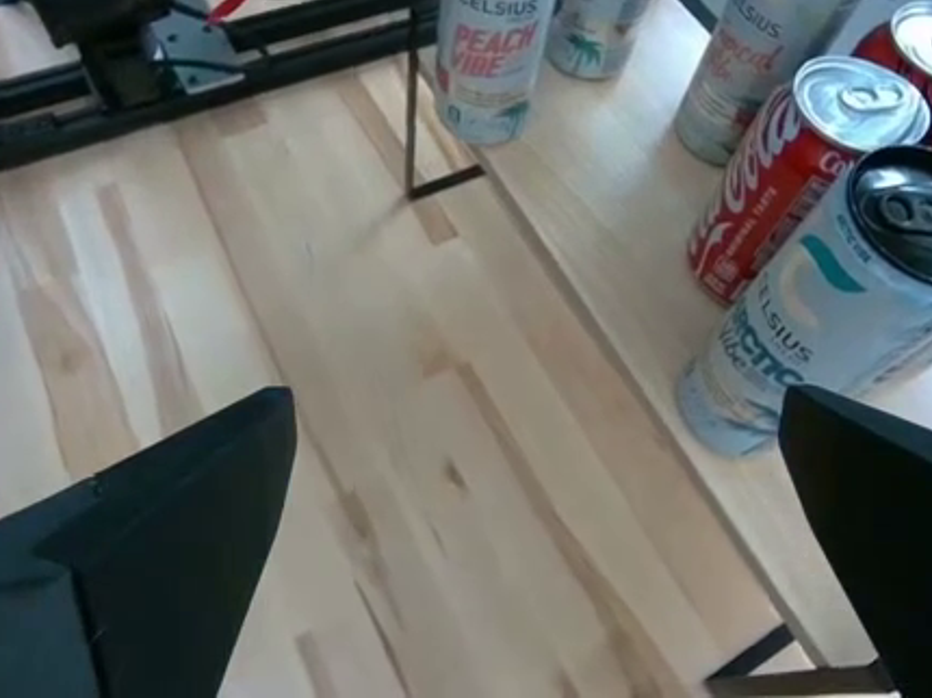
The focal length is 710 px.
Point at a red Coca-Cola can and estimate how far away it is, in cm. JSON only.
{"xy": [850, 111], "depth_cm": 27.6}
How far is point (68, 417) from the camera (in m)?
0.452
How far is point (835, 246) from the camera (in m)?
0.216
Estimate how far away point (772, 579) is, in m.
0.306
